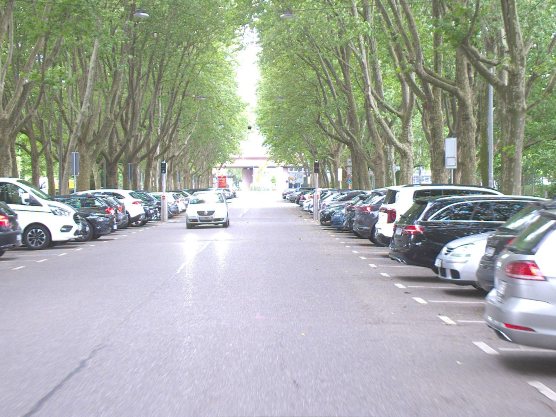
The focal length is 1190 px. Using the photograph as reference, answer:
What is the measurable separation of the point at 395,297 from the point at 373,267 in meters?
6.53

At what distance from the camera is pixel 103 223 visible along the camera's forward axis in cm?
3687

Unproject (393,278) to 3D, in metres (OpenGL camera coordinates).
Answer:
(2.03, -1.21, -20.86)

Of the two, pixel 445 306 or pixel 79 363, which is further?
pixel 445 306

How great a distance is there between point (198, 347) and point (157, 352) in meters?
0.56

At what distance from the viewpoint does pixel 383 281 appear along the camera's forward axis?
1996 centimetres

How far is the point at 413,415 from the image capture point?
8.10 metres

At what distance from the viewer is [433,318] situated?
1427cm

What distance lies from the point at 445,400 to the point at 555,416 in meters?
0.87

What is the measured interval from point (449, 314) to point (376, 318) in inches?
44.1

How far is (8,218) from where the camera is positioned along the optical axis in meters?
26.6

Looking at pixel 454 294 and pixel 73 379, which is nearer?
pixel 73 379

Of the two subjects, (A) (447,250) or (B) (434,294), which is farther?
(A) (447,250)

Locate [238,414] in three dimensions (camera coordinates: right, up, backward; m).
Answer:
(-0.26, -1.38, -8.03)

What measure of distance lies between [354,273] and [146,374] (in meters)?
12.1

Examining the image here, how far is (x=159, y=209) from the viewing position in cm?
5184

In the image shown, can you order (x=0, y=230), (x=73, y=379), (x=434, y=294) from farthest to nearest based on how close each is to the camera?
(x=0, y=230) > (x=434, y=294) > (x=73, y=379)

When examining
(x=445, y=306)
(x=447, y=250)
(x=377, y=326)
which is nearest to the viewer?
(x=377, y=326)

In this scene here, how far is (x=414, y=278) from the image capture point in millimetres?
20699

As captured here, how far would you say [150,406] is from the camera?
8.35 metres

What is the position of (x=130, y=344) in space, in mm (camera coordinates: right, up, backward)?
(-1427, -1312, -11563)

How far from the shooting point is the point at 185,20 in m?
73.8

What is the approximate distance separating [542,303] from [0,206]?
1935 cm
